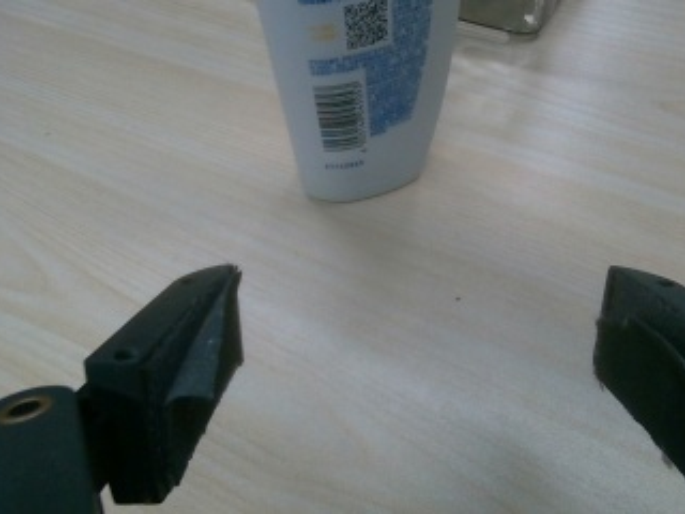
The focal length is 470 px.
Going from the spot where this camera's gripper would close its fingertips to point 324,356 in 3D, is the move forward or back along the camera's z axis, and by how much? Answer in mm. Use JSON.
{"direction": "forward", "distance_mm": 37}

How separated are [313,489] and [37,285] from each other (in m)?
0.126

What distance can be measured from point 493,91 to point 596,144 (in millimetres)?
53

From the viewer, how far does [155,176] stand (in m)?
0.204

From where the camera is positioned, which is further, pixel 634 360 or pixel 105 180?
pixel 105 180

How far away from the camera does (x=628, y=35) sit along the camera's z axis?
230 millimetres

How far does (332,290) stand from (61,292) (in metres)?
0.099

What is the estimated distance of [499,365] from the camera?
0.141 m

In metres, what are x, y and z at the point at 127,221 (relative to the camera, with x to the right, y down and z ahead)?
(-0.085, -0.014, 0.191)

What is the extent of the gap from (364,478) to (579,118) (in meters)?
0.172

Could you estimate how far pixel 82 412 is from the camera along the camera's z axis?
6.5 cm

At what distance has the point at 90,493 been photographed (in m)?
0.049

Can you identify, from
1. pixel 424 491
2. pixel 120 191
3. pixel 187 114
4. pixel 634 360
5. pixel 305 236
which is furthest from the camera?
pixel 187 114

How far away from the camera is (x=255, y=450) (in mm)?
135

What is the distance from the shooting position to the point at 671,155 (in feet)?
0.593

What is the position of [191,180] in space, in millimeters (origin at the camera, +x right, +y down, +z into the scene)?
(-63, -32, 200)

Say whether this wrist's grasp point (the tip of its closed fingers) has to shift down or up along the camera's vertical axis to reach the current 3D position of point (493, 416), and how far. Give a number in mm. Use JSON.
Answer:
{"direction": "down", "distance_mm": 40}

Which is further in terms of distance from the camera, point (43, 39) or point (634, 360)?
point (43, 39)

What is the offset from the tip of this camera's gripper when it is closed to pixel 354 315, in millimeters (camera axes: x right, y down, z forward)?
(-12, 13, 44)

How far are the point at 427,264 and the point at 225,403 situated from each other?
0.263 feet

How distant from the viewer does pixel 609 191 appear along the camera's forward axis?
174mm

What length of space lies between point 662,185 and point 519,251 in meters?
0.068

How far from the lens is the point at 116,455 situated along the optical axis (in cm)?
6.8

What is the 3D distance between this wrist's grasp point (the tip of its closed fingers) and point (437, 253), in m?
0.058

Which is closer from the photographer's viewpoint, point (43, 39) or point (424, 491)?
point (424, 491)

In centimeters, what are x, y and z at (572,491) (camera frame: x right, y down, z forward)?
(6.1, 6.2, 11.9)

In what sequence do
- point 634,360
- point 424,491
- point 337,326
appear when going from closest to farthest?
point 634,360 → point 424,491 → point 337,326
